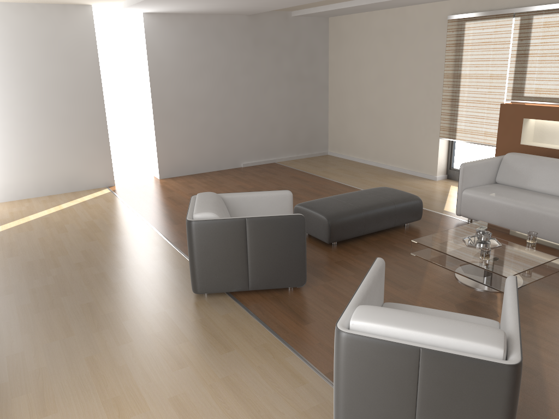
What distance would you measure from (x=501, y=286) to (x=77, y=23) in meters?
6.28

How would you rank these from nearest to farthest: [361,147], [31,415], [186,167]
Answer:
[31,415], [186,167], [361,147]

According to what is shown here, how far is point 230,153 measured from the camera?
8.38 metres

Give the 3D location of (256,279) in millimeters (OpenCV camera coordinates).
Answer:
(-183, 548, 3809)

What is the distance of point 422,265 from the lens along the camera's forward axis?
4339mm

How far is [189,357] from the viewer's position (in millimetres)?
3073

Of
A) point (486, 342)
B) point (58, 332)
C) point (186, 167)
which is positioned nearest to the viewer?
point (486, 342)

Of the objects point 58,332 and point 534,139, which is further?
point 534,139

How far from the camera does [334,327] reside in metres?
3.37

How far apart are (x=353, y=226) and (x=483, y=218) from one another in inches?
58.4

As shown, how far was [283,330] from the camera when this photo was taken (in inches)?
132

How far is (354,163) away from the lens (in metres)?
8.59

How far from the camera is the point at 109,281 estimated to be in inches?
165

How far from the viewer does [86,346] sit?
3227 mm

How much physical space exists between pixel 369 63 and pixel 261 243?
17.7 ft

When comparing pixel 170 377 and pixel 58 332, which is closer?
pixel 170 377

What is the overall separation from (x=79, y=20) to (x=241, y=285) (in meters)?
4.97

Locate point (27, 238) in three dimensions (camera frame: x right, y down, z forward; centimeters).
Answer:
(-275, 32, 528)

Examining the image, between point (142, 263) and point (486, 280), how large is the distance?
2972 mm

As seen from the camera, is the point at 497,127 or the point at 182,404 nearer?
the point at 182,404

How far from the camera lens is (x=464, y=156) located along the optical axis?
7.09 meters

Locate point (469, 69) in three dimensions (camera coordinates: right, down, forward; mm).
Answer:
(2536, -1866, 6453)

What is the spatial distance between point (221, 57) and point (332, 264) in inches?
189
